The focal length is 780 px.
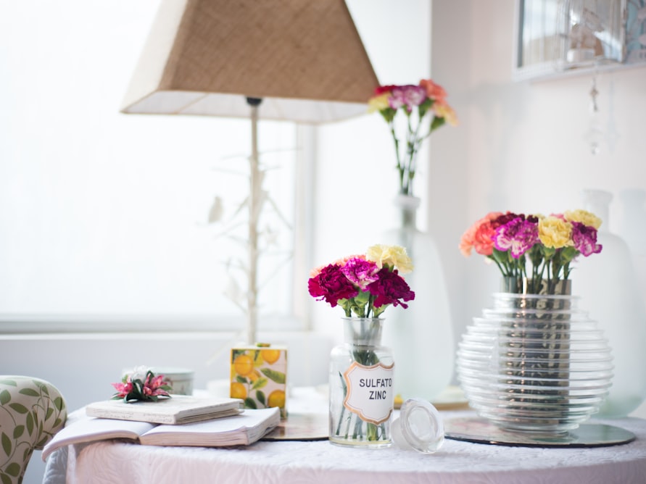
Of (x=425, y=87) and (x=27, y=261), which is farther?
(x=27, y=261)

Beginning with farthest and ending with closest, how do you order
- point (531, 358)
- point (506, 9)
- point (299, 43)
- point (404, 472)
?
1. point (506, 9)
2. point (299, 43)
3. point (531, 358)
4. point (404, 472)

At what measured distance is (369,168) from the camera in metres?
2.05

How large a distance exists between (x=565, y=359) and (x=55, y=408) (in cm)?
83

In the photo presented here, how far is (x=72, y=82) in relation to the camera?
1918 millimetres

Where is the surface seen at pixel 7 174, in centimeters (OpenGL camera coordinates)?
(-74, 16, -183)

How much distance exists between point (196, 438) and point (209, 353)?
905mm

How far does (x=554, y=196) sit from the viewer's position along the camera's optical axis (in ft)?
5.47

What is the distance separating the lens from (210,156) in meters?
2.13

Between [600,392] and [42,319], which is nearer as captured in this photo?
[600,392]

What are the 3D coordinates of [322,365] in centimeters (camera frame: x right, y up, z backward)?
(0, -33, -209)

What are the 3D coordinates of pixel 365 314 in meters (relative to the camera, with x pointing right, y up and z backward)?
(0.06, -0.10, -1.11)

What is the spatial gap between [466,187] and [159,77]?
0.84m

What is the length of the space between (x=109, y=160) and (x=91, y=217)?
154 mm

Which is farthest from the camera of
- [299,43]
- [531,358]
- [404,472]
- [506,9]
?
[506,9]

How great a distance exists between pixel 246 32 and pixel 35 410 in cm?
75

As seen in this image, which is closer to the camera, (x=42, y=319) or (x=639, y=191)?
(x=639, y=191)

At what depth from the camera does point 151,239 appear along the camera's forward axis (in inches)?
80.0

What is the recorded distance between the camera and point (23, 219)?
1.85 meters

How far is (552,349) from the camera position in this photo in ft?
3.91

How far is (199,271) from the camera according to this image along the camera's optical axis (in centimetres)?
210

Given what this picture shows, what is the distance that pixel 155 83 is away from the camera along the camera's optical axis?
4.53 ft

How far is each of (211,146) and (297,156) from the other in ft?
0.82
